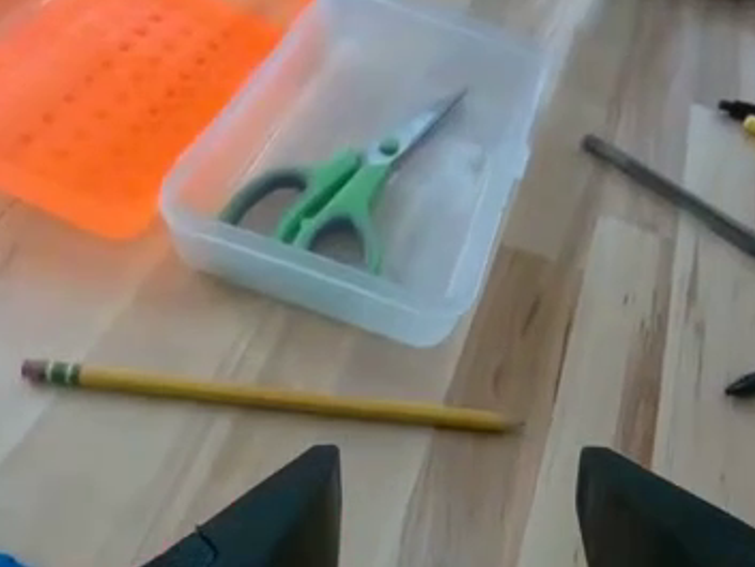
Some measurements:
- Determine the left-right offset of the yellow pencil at pixel column 262, row 396 from the fingertips. (Unit: cm) Return JSON. Use signs: + is left.
- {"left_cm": 6.6}
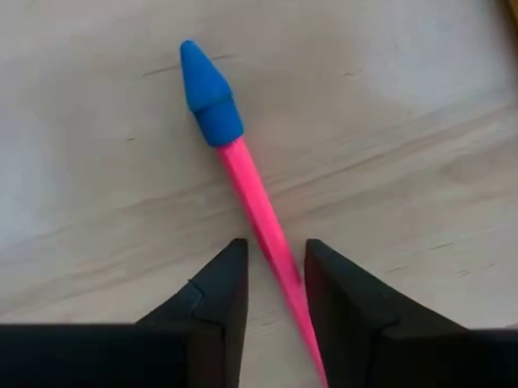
- Determine the left-right offset of the blue cap at pixel column 213, row 101 from the fingertips. (Unit: cm) Return JSON. Positive means left.
- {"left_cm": 1.8}
